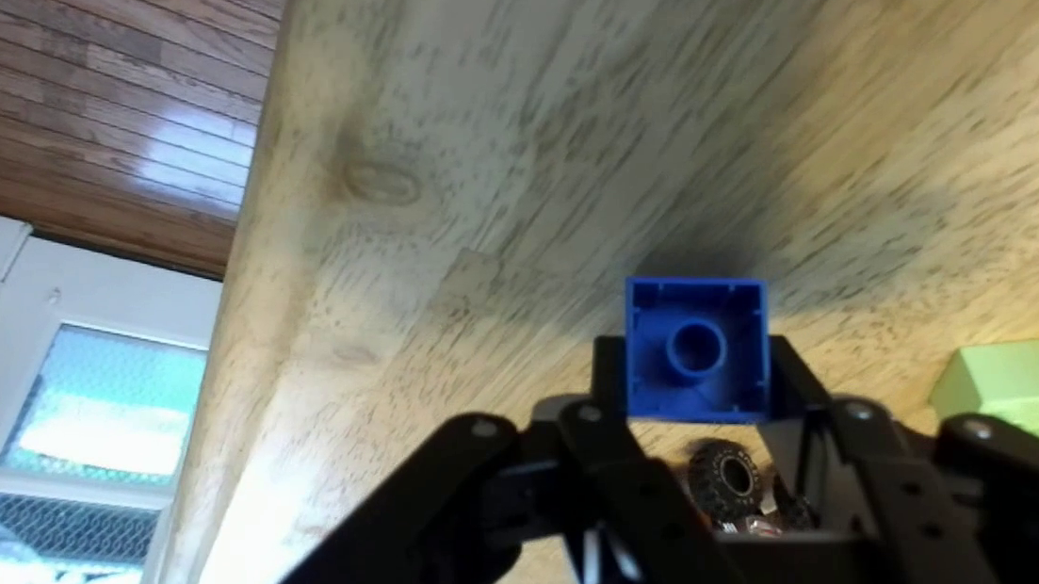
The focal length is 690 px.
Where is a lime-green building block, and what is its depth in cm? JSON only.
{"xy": [1024, 381], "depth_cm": 19.7}
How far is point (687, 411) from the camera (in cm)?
15.0
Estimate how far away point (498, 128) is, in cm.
13.2
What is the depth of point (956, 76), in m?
0.13
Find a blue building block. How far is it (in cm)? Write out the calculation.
Position in the image: (697, 365)
Edge pixels: (697, 278), (697, 422)
Apparent size = 422 - 278 = 144 px
Physical size ≈ 3.2 cm
Distance from the camera = focal length × physical size / apparent size = 690 × 3.2 / 144 = 15.3 cm
